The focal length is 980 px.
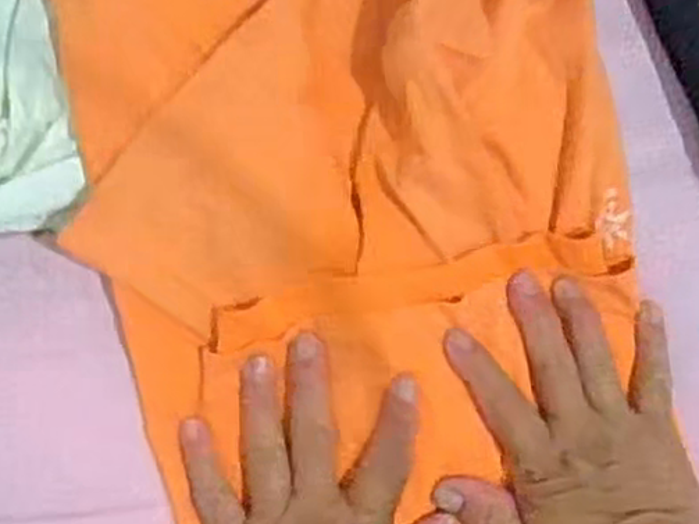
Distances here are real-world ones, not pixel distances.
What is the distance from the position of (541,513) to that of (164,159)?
22.9 centimetres

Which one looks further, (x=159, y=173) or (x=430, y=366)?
(x=430, y=366)

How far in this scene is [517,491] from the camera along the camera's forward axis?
0.451 metres

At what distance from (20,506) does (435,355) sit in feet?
0.638

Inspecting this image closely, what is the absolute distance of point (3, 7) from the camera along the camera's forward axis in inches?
16.32

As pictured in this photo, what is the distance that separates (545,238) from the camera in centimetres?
45.7

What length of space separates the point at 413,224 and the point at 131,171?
122 mm

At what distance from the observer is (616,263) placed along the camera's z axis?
1.517 feet

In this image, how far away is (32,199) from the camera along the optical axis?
429mm

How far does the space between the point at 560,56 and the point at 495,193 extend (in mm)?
68

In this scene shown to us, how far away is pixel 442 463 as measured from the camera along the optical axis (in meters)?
0.455

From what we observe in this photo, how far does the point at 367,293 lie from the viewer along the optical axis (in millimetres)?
440

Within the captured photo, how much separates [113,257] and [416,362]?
14.2 centimetres

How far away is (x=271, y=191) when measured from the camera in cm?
42.4

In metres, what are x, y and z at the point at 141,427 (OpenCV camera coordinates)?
(-0.093, 0.074, 0.449)

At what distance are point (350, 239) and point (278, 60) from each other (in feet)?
0.274

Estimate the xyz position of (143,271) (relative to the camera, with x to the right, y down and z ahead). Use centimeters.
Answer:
(-8.8, 0.4, 42.5)

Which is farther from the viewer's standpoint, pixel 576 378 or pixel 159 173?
pixel 576 378

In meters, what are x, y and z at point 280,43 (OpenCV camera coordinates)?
(-0.030, -0.094, 0.423)

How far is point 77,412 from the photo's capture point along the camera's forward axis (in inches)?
17.49
